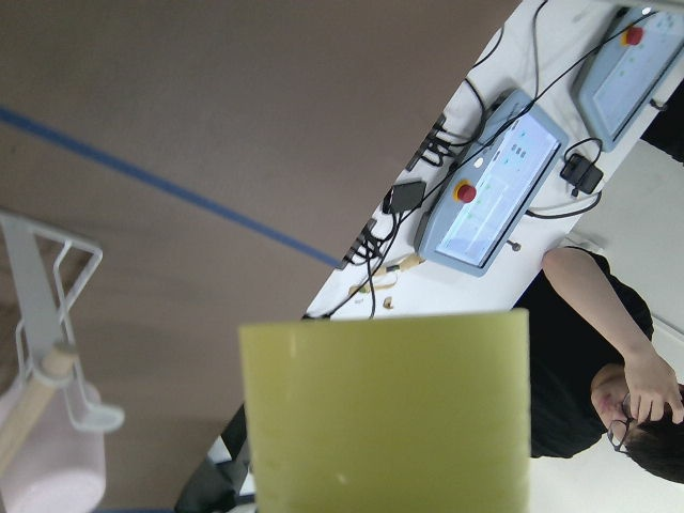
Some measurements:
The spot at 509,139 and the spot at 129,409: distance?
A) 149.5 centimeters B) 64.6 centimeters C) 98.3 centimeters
B
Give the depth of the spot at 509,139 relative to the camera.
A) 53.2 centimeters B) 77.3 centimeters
B
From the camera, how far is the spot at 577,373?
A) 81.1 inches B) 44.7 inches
B
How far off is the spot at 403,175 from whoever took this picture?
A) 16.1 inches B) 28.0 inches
B
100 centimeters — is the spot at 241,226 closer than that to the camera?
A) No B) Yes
B
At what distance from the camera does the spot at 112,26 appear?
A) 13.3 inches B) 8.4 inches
A
